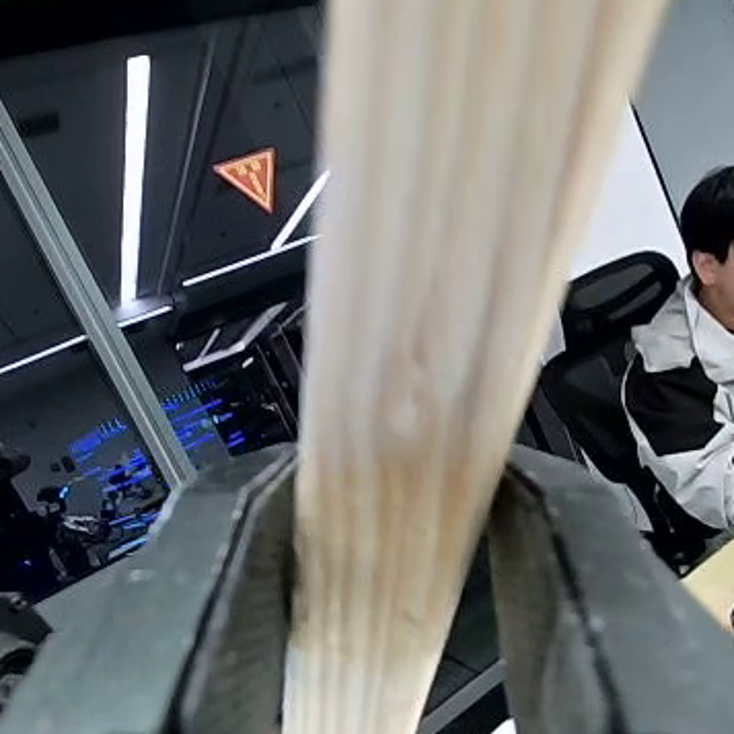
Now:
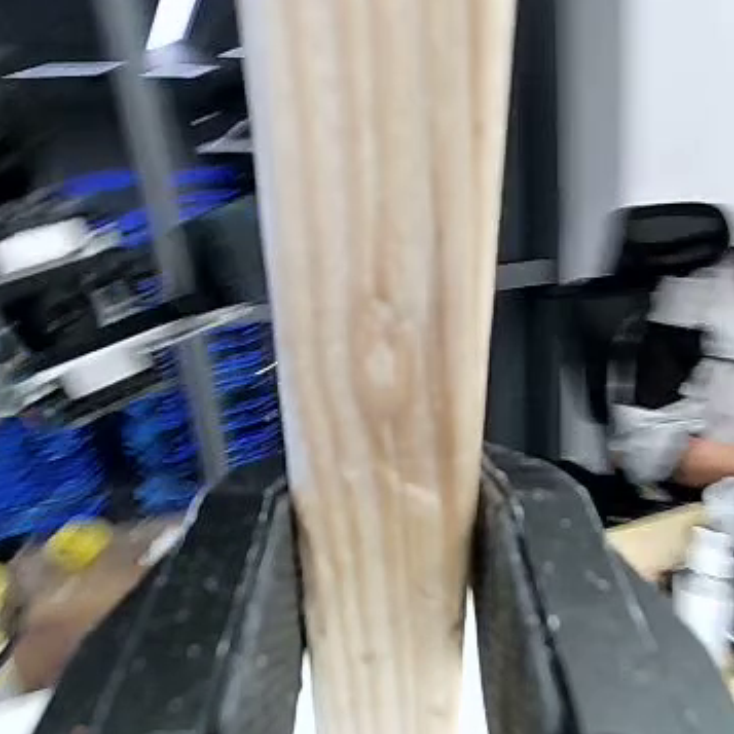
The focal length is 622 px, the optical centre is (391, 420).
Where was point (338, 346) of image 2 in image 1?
moved
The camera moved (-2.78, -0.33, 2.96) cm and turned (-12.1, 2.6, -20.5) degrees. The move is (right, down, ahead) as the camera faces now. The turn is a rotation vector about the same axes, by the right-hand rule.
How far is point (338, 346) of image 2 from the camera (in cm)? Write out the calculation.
In image 1: it moved, so can't triangulate
Estimated depth ≈ 6.9 cm
